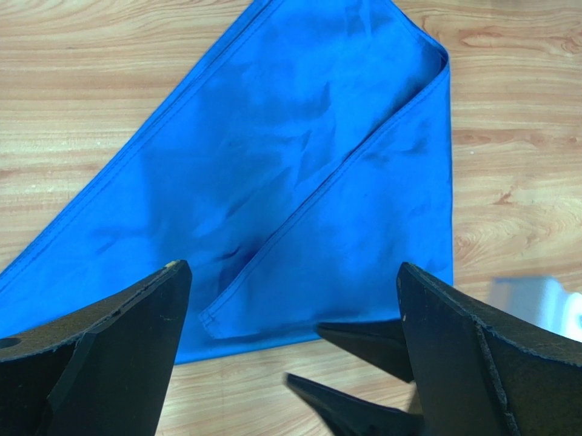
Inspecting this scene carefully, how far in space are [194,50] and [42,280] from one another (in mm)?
200

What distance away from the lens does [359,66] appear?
340 millimetres

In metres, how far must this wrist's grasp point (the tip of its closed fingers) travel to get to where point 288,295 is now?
0.181

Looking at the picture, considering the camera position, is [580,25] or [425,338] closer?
[425,338]

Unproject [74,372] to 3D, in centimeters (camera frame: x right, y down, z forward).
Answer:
(-4.0, 2.8, 7.2)

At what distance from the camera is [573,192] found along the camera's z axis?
0.415 m

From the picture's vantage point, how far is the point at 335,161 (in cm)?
33.6

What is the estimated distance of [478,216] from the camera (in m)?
0.381

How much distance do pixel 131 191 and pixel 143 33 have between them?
4.64 inches

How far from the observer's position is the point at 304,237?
32.9 centimetres

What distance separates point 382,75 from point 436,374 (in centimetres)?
29.6

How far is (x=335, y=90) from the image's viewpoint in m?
0.334

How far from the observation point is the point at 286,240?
0.325 meters

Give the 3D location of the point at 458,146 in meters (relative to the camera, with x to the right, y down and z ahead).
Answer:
(0.159, -0.068, 0.372)

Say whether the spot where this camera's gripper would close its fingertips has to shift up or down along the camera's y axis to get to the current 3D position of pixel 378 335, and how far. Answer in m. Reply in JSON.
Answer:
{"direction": "down", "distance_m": 0.055}

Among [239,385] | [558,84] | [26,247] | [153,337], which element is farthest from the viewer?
[558,84]

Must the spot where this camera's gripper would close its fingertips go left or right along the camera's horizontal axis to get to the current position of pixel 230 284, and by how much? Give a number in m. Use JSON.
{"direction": "left", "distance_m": 0.049}

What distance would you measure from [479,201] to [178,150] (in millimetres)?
283

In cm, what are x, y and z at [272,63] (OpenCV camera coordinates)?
(-1.5, -12.4, 31.8)

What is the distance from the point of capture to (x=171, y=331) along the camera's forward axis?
127 millimetres

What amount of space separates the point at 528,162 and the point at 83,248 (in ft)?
1.359

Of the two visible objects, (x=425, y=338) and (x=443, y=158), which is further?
(x=443, y=158)

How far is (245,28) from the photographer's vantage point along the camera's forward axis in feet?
1.020

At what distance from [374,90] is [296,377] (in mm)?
244

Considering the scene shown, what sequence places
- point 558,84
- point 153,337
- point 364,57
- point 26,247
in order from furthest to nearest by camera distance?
point 558,84
point 364,57
point 26,247
point 153,337

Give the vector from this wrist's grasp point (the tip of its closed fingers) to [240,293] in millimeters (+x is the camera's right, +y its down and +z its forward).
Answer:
(-41, 41, 166)

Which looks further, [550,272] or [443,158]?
[550,272]
